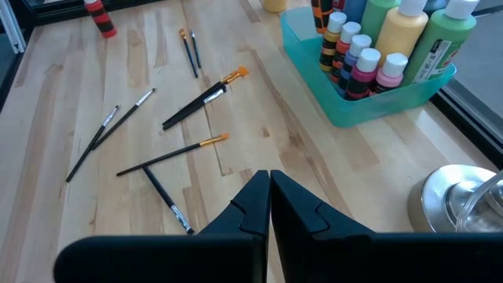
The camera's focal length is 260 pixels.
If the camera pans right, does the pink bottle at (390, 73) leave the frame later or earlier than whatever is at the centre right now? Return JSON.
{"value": "later"}

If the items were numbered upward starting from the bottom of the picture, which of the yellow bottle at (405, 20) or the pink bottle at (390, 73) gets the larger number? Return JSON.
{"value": "the yellow bottle"}

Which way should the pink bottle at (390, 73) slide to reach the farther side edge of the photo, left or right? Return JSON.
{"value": "left"}

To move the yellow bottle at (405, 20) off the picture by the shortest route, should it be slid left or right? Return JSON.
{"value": "right"}

